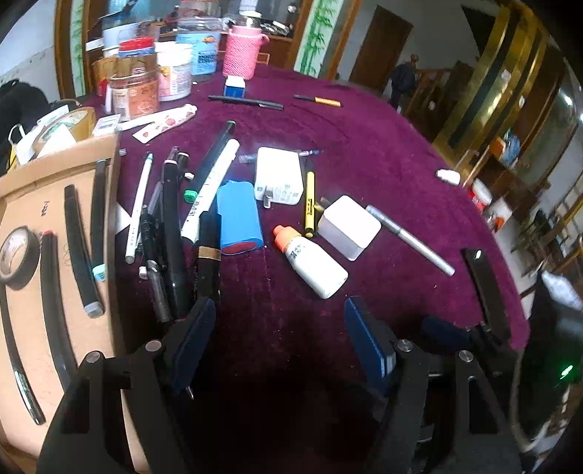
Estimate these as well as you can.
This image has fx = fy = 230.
Could you figure out which of pixel <256, 228> and pixel <122, 345> is farther away?
=> Probably pixel <256, 228>.
Estimate the real-world distance between pixel <222, 155> and pixel <267, 185>.
=> My estimate is 6.8cm.
I want to know how far pixel <338, 432> is from the camera.
=> 11.5cm or so.
what's the real distance pixel <256, 228> to pixel <394, 63>
=> 534.8cm
which of pixel <394, 63> and pixel <423, 280> does the camera see from farther away
=> I'd go with pixel <394, 63>.
Depth reading at pixel <222, 155>?
=> 22.8cm from the camera.
What depth would a depth sensor at the camera report for pixel <267, 185>?
=> Roughly 20.9cm.
